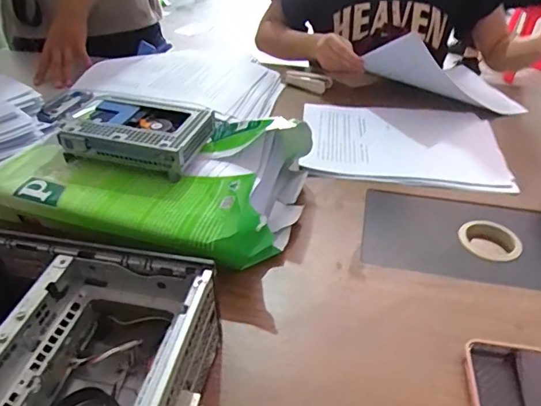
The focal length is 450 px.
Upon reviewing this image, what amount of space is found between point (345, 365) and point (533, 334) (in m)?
0.190

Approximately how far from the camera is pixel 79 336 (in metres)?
0.393

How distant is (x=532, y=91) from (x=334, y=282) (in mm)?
799

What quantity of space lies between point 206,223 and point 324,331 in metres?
0.165

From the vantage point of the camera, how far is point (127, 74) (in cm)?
93.4

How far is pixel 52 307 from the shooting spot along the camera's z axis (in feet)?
1.238

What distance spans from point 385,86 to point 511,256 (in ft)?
1.473

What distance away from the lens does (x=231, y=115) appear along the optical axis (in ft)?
2.497

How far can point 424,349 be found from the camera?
1.405 ft

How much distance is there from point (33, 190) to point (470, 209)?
559mm

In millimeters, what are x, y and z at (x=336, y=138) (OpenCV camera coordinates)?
(106, -104, 733)

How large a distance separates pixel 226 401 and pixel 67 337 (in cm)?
14.3

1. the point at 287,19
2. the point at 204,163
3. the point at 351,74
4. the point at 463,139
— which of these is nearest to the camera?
the point at 204,163

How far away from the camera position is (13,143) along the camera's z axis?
729mm

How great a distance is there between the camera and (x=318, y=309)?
46.8cm

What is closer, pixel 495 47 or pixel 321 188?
pixel 321 188

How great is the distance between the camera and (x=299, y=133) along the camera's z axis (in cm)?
60.2

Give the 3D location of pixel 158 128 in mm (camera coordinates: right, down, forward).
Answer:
(-144, -95, 582)

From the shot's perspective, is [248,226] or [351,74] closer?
[248,226]

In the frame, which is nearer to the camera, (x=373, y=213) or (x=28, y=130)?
(x=373, y=213)

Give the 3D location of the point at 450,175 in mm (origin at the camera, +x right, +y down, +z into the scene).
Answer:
(272, -42, 687)

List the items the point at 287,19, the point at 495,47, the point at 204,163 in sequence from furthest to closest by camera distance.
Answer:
the point at 287,19 → the point at 495,47 → the point at 204,163

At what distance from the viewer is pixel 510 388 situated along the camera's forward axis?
1.254ft
